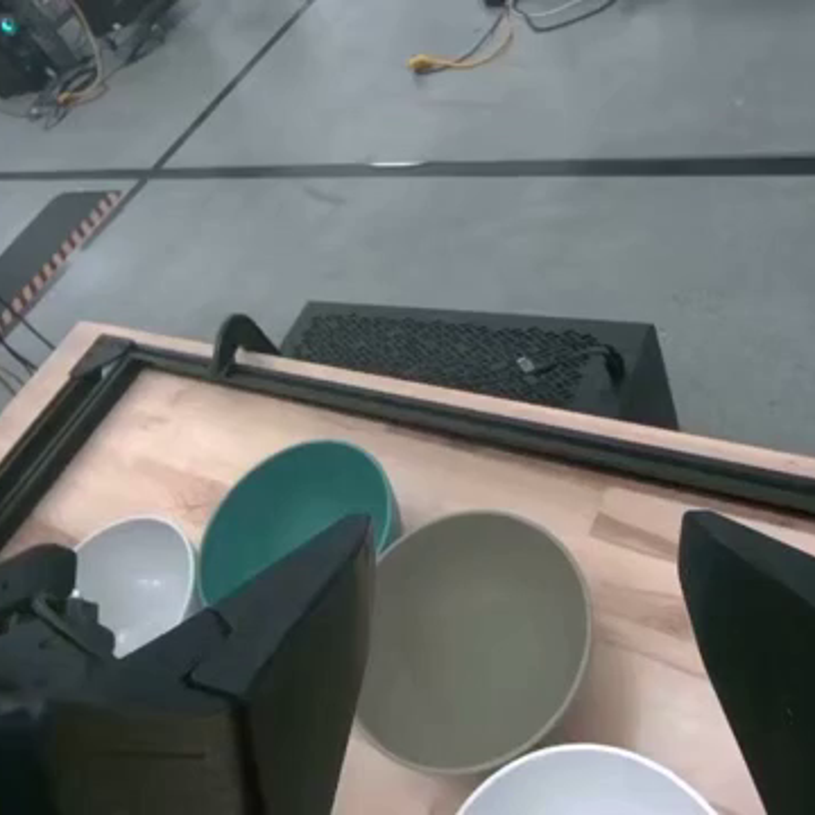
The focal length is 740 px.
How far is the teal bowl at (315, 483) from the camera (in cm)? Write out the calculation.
True size ≈ 14.1 cm
Edge pixels: (202, 541), (388, 483)
Size in the image = √((388 − 202)² + (541 − 483)²) = 195 px
Distance from the camera = focal length × true size / size in the image = 740 × 14.1 / 195 = 53.5 cm
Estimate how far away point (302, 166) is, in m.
2.81
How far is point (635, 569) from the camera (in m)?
0.47
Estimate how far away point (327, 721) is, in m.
0.08
